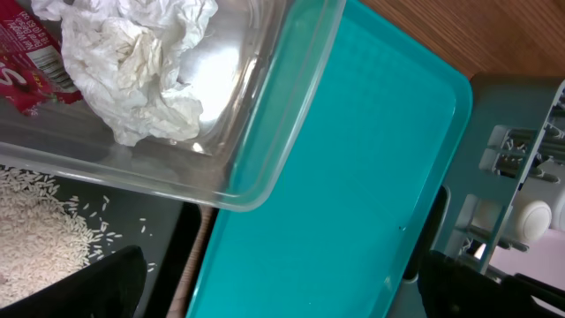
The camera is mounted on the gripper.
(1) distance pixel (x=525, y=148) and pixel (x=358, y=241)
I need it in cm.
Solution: 23.3 centimetres
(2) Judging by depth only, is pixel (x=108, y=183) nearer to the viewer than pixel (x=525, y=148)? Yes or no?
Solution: Yes
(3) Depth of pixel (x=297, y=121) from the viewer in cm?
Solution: 18.8 centimetres
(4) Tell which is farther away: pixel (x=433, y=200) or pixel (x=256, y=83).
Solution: Pixel (x=433, y=200)
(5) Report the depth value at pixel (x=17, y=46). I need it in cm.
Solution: 18.4 centimetres
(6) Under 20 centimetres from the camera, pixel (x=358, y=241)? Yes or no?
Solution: No
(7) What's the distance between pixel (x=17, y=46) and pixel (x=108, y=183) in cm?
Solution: 12.2 centimetres
